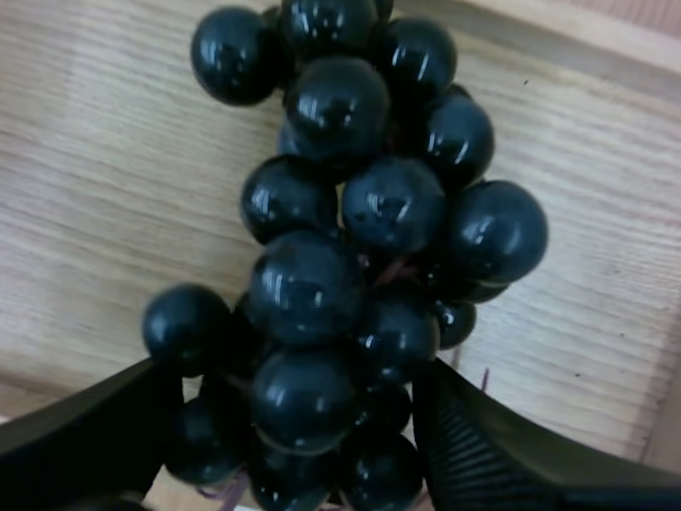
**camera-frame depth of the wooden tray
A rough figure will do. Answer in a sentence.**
The estimated depth of the wooden tray from the camera is 12 cm.

